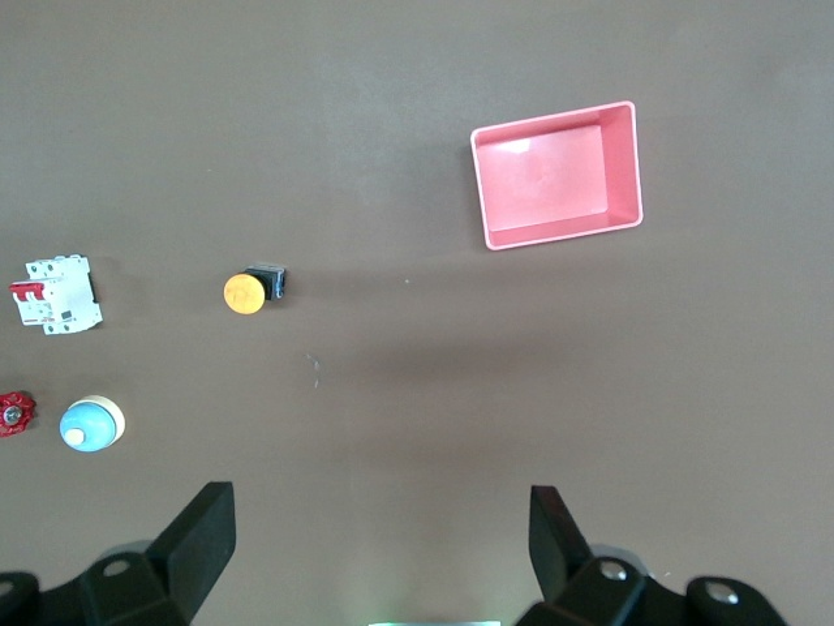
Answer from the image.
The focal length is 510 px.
How far should the jaws open to grab the yellow button (cm)? Approximately 4 cm
How wide should I open the fingers to get around the pink box (cm)? Approximately 15 cm
